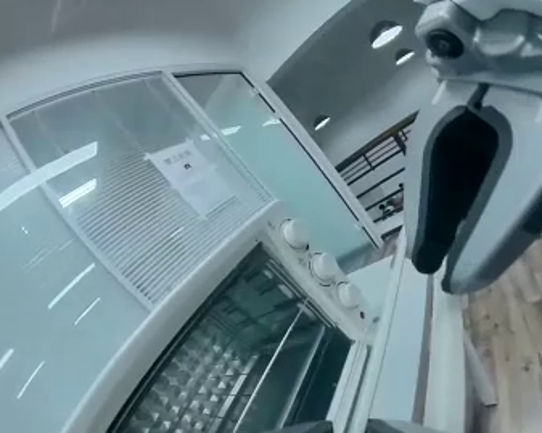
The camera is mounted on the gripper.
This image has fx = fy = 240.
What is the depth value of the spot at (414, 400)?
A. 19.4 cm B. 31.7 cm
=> A. 19.4 cm
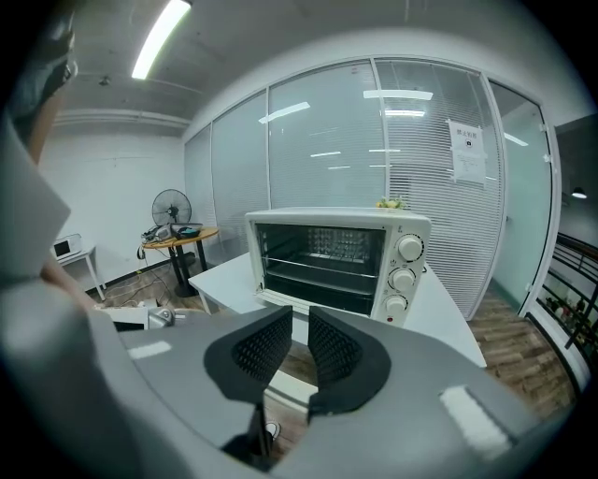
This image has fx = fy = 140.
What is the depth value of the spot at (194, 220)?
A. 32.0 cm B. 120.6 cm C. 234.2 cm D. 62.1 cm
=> C. 234.2 cm
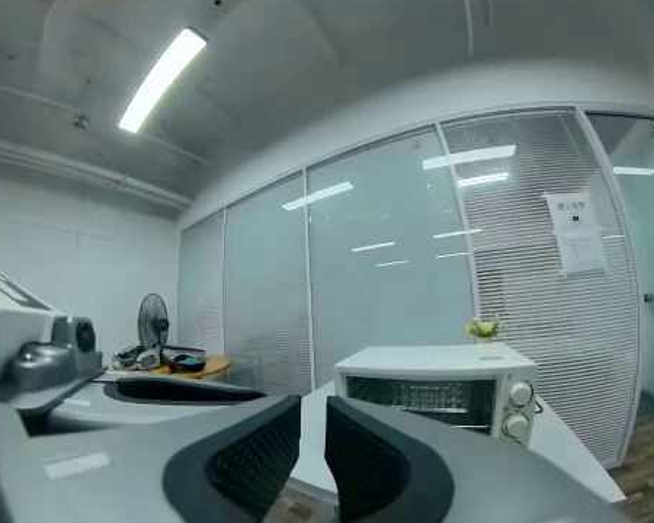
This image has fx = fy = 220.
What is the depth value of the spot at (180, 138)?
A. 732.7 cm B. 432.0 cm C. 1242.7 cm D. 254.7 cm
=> D. 254.7 cm
